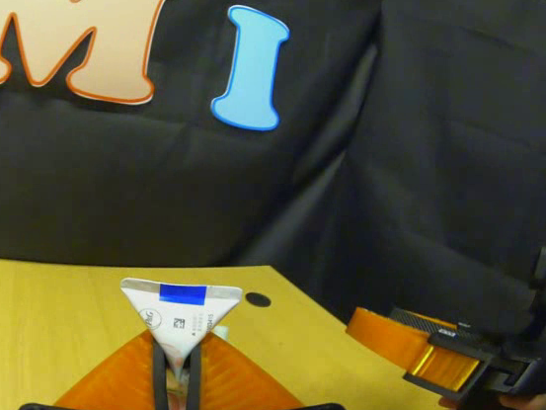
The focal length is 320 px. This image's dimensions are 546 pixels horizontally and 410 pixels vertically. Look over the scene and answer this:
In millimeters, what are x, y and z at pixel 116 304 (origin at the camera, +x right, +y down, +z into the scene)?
(-231, 179, 419)

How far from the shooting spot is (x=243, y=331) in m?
0.467

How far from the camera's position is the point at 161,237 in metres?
0.595

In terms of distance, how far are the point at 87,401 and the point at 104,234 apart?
51.3 cm

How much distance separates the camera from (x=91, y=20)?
0.369m

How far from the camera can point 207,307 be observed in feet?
0.393

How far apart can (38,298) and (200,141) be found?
43.0 cm

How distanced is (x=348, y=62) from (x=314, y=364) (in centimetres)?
81.2

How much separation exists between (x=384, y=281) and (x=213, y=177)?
21.70 inches

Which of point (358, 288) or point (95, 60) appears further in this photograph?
point (358, 288)

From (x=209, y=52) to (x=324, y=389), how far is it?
2.200 feet

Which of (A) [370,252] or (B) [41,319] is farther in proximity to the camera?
(A) [370,252]

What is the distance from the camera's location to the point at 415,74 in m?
0.744

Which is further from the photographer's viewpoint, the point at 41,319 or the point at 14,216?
the point at 14,216

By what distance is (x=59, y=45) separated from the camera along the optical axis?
352 mm

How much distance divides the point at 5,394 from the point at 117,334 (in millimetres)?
190

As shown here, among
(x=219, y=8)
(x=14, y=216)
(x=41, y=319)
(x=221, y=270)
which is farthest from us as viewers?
(x=221, y=270)

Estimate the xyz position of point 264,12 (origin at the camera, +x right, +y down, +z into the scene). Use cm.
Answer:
(1.4, -47.7, 58.2)

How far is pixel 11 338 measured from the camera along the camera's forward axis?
251 mm

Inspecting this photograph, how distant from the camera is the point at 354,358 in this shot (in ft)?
1.551

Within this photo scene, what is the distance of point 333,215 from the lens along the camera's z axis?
941mm

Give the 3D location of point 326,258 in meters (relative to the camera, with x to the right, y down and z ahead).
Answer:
(0.168, 0.181, 0.947)

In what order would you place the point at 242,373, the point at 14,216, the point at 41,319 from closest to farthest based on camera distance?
1. the point at 242,373
2. the point at 41,319
3. the point at 14,216
